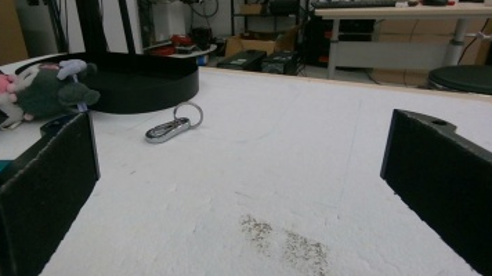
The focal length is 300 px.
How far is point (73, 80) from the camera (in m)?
0.32
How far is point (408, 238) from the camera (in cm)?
16.3
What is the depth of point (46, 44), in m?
2.19
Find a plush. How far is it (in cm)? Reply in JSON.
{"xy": [42, 93], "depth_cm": 31.1}
